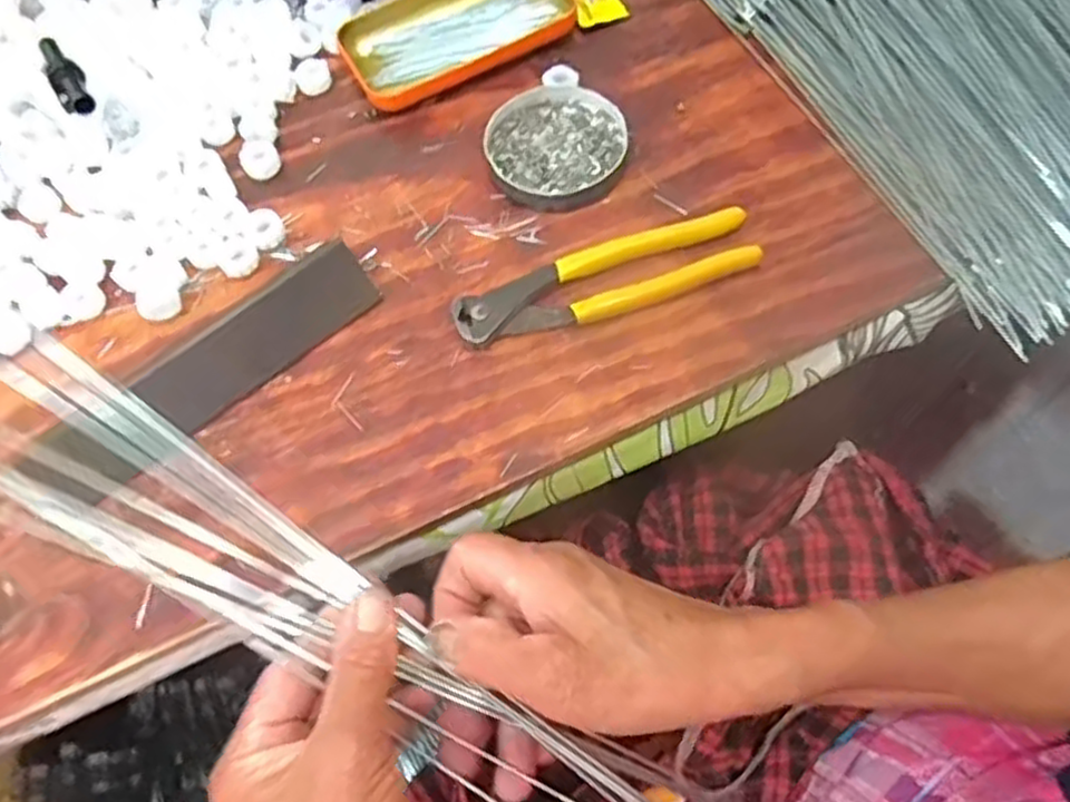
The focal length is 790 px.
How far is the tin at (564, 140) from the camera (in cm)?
47.0
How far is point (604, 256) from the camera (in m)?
0.418
